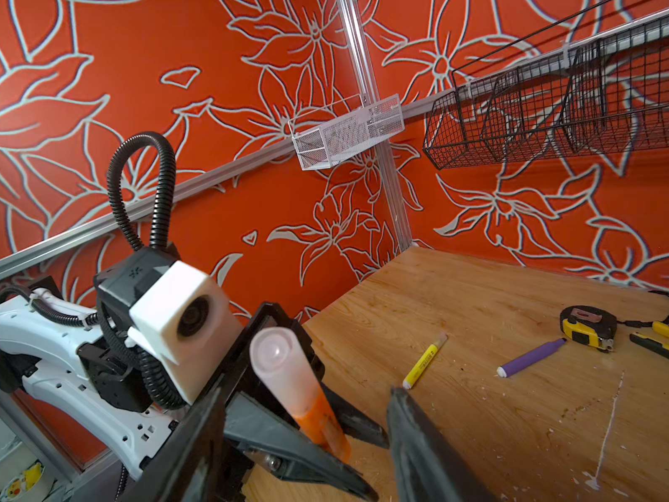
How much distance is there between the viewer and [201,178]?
0.604 metres

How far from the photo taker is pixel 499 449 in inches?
15.56

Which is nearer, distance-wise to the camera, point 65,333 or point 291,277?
point 65,333

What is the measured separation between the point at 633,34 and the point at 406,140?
460 millimetres

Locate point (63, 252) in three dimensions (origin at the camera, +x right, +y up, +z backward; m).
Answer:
(-0.531, -0.004, -0.497)

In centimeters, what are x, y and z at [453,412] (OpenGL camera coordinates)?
(17.7, -22.8, -45.2)

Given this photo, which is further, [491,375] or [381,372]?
[381,372]

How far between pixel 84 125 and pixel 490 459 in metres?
0.836

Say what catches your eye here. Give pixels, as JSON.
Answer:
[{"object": "translucent pen cap", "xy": [283, 373]}]

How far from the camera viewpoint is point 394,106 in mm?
722

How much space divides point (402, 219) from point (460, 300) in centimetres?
36.5

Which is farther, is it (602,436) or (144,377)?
(602,436)

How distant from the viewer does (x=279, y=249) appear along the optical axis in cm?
75.7

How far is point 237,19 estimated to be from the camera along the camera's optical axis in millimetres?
613

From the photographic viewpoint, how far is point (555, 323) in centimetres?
53.9

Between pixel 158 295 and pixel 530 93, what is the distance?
686mm

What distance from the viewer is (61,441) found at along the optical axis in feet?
1.730

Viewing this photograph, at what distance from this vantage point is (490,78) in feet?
1.866
